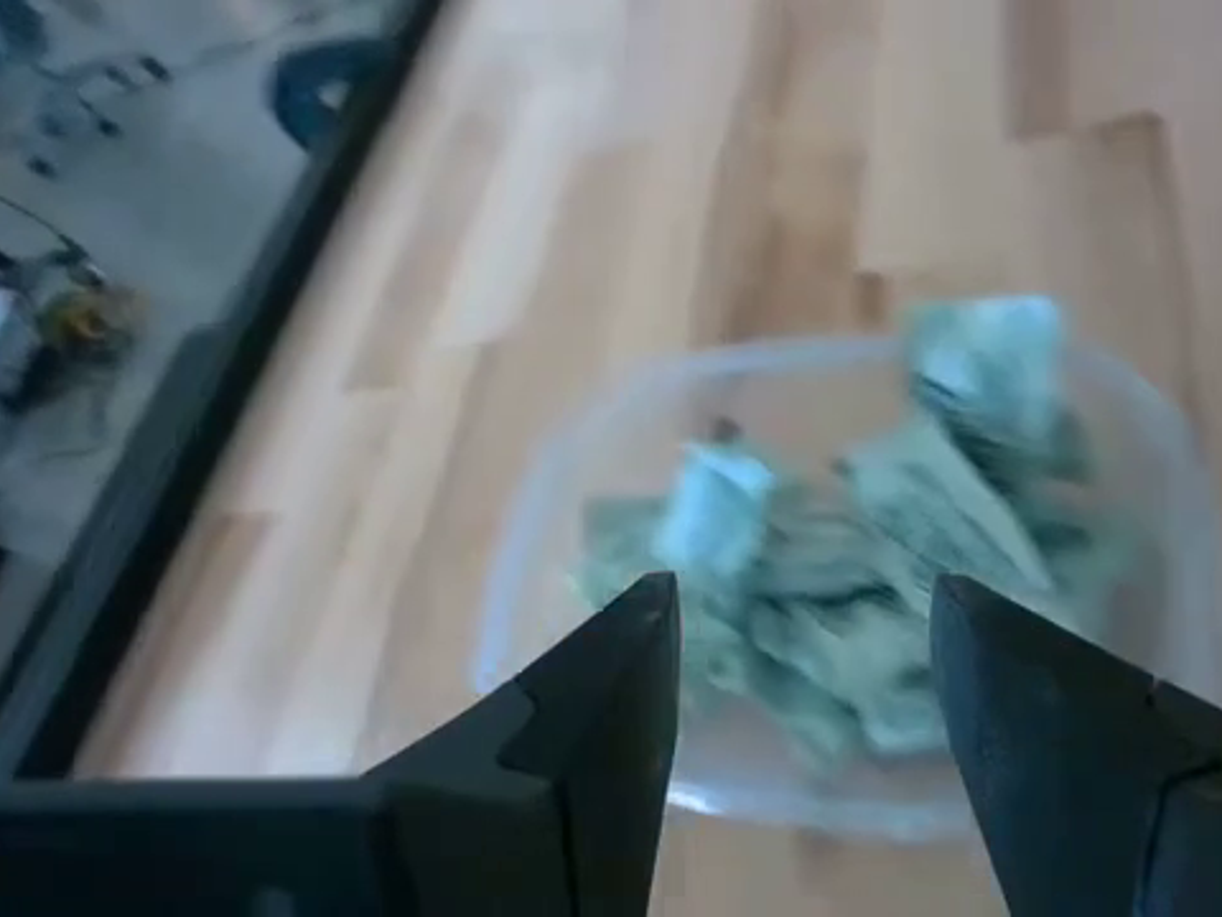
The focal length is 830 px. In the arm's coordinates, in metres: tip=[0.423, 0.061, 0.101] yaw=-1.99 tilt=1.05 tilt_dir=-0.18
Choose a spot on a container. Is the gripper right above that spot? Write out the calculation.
Container: at (813, 393)
Going straight down, the gripper lands at: (937, 787)
Offset right in the image ≈ -0.018 m
Offset up in the image ≈ 0.109 m
Image right, in the arm's axes = (cos(yaw), sin(yaw)) = (cos(-1.99), sin(-1.99)) = (-0.407, -0.913)
Image up, in the arm's axes = (-sin(yaw), cos(yaw)) = (0.913, -0.407)
Move = offset right × image right + offset up × image up = -0.018 × (-0.407, -0.913) + 0.109 × (0.913, -0.407) = (0.107, -0.028) m
Goal = tip + move = (0.423, 0.061) + (0.107, -0.028) = (0.530, 0.033) m
Distance to move = √(0.107² + (-0.028)²) = 0.111 m
Lined up (within 0.02 m)? 0.111 ≥ 0.02, so no
